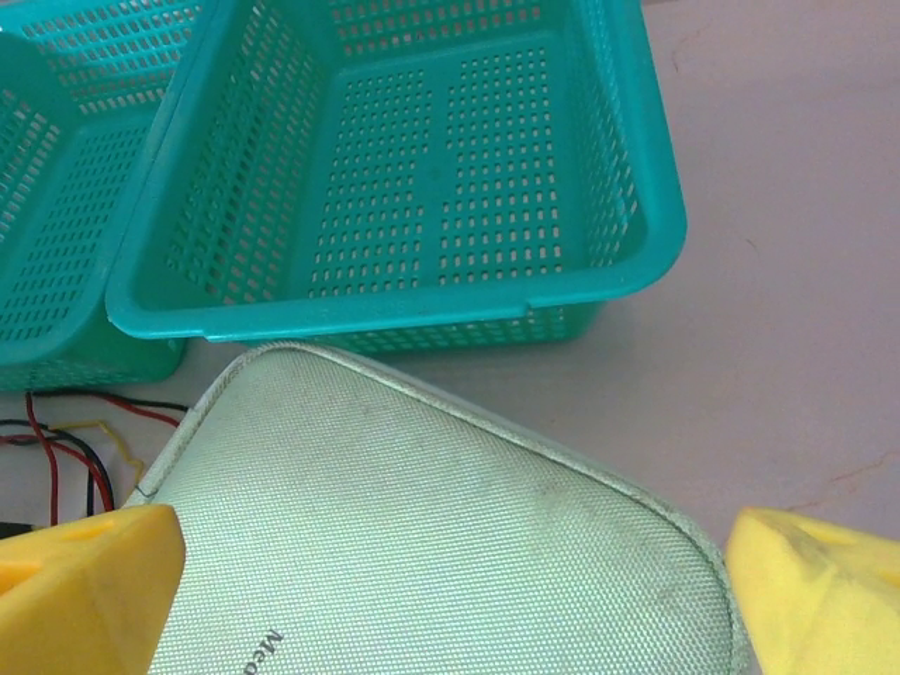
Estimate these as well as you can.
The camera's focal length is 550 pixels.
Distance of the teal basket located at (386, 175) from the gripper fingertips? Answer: 13.7 inches, roughly.
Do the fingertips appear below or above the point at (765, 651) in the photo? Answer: The fingertips appear above the point at (765, 651) in the photo.
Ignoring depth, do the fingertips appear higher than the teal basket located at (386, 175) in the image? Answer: No.
